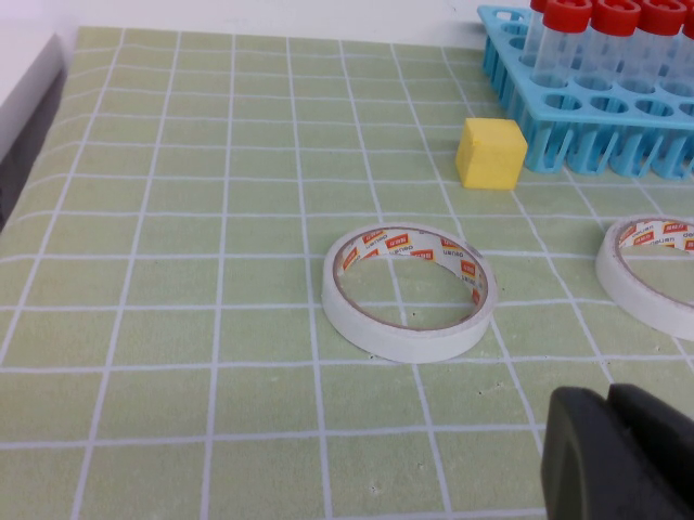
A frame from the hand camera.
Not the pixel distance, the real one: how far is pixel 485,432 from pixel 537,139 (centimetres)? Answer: 26.8
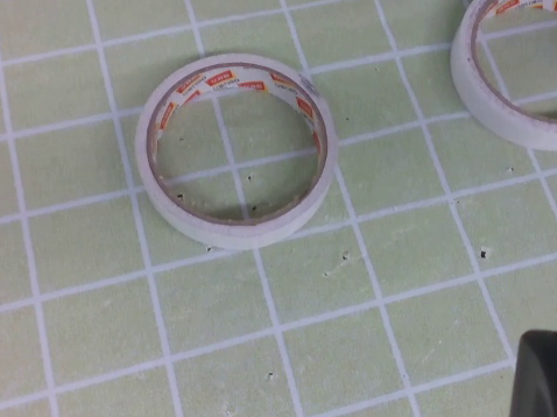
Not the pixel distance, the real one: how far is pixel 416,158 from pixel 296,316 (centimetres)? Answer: 11.1
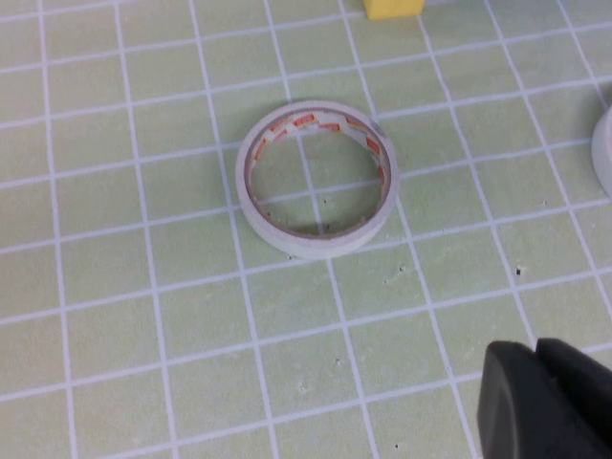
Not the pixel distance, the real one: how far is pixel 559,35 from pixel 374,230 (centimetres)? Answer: 22.5
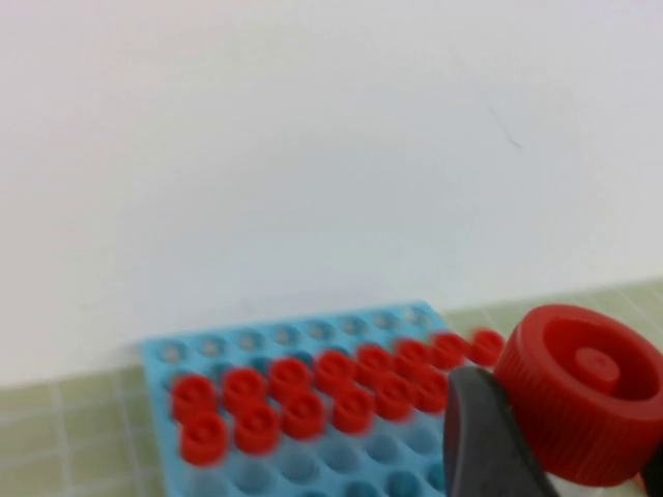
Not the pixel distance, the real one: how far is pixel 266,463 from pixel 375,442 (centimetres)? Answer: 7.3
